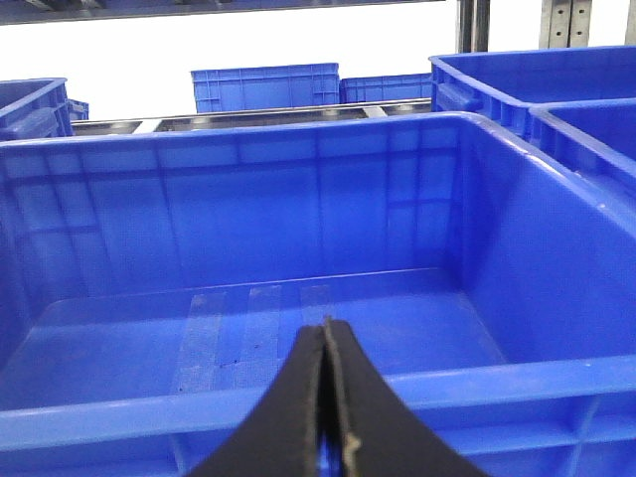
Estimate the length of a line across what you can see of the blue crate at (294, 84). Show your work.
Physical size ≈ 36.9 cm
Opposite edges: (194, 91), (338, 83)
Size in pixels = √((338 − 194)² + (91 − 83)²) = 144 px
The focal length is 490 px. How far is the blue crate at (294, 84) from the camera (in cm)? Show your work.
Depth = focal length × physical size / size in pixels = 490 × 36.9 / 144 = 125.6 cm
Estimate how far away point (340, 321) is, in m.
0.112
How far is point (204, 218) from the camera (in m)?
0.438
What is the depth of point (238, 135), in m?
0.407
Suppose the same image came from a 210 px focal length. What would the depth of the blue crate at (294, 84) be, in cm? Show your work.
Depth = focal length × physical size / size in pixels = 210 × 36.9 / 144 = 53.8 cm
